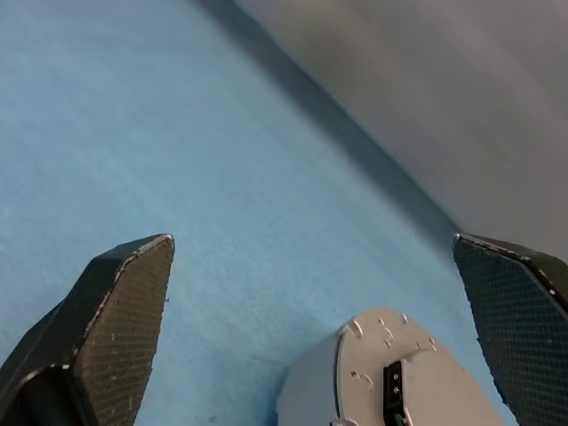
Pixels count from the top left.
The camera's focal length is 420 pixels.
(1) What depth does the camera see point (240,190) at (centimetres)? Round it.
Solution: 23 centimetres
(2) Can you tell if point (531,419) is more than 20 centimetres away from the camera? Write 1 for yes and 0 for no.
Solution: 0
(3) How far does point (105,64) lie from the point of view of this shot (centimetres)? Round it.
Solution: 23 centimetres
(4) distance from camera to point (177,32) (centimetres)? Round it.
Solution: 32 centimetres
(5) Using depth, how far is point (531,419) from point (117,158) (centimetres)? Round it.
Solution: 17 centimetres
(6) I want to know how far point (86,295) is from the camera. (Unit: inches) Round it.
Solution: 3 inches
